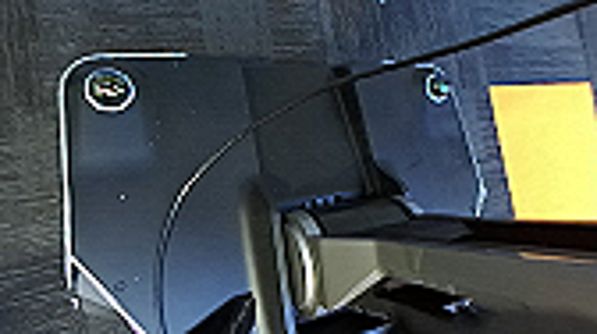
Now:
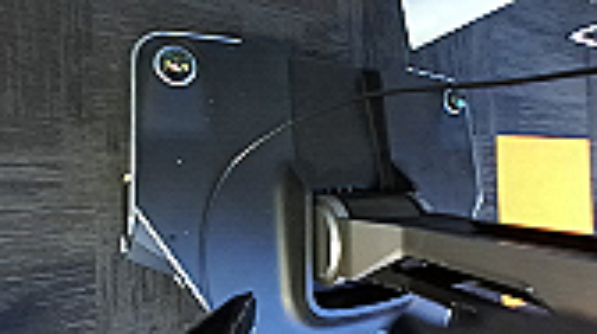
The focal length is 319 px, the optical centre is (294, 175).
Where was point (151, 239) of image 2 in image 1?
[93, 290]
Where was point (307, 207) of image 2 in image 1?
[275, 230]
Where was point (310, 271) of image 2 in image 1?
[289, 302]
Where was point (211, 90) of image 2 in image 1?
[154, 111]
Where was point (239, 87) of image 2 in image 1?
[187, 103]
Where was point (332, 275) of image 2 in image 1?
[311, 305]
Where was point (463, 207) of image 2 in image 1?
[463, 206]
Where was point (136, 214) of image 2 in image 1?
[73, 263]
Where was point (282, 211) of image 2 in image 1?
[250, 236]
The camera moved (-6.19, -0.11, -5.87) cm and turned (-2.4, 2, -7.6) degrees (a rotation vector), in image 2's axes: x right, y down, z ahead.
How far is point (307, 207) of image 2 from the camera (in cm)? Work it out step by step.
In image 1: (275, 230)
Lens distortion: small
Without the rotation = (275, 230) rotated by (2.4, -2, 7.6) degrees = (258, 213)
Parallax in x = 258 - 307 = -49 px
Pixels from centre = 258 - 294 = -36 px
Depth = (focal length * move right - pixels from centre * move ahead) / parallax = (319 * (-6.19) - (-36) * (-5.87)) / (-49) = (-1974.61 - 211.32) / (-49) = -2185.93 / (-49) = 44.6 cm
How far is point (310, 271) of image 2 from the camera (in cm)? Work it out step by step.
In image 1: (289, 302)
Lens distortion: small
Without the rotation = (289, 302) rotated by (2.4, -2, 7.6) degrees = (262, 285)
Parallax in x = 262 - 310 = -48 px
Pixels from centre = 262 - 294 = -32 px
Depth = (focal length * move right - pixels from centre * move ahead) / parallax = (319 * (-6.19) - (-32) * (-5.87)) / (-48) = (-1974.61 - 187.84) / (-48) = -2162.45 / (-48) = 45.1 cm
